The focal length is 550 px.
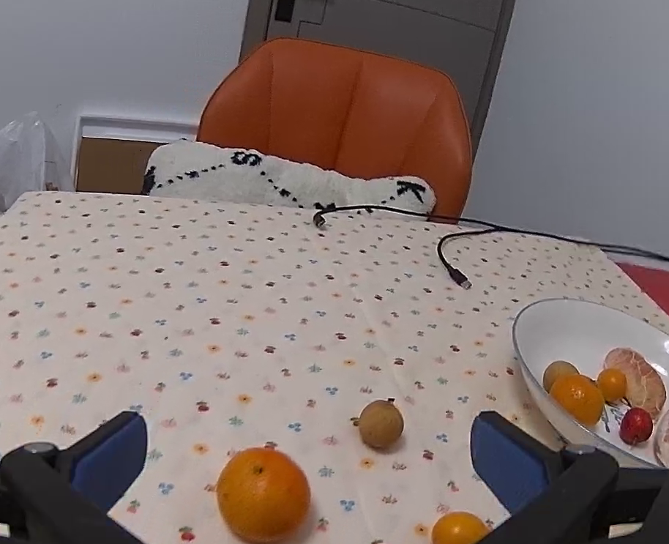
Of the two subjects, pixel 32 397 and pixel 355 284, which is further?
pixel 355 284

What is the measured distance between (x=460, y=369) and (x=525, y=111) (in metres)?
1.460

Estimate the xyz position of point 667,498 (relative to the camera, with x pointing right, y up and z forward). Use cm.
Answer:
(5.6, -3.7, 7.3)

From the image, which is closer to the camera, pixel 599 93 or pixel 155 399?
pixel 155 399

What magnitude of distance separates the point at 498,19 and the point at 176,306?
172.6 centimetres

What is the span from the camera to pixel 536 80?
1.559 m

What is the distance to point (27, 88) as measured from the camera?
145.4 centimetres

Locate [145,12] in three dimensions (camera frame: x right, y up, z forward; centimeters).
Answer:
(-56.3, 78.9, 144.9)

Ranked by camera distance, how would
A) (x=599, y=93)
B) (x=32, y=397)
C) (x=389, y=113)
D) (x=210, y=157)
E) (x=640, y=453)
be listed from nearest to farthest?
(x=32, y=397)
(x=640, y=453)
(x=210, y=157)
(x=389, y=113)
(x=599, y=93)

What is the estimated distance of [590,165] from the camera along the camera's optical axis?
132.8 centimetres

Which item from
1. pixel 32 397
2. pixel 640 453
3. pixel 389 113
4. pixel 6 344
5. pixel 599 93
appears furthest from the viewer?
pixel 599 93

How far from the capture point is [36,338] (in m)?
0.303

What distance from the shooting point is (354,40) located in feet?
5.347

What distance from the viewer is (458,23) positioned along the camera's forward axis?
1666mm

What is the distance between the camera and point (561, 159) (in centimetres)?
144.3

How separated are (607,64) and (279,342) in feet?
4.324

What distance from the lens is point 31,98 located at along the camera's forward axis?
1472 mm

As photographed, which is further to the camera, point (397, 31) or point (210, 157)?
point (397, 31)

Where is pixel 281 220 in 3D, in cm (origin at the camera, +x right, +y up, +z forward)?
(-5.3, 5.1, 54.4)

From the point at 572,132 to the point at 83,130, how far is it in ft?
4.736

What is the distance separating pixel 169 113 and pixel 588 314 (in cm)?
150.1

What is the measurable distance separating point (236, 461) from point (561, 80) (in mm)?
1545

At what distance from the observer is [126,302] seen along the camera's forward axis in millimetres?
362
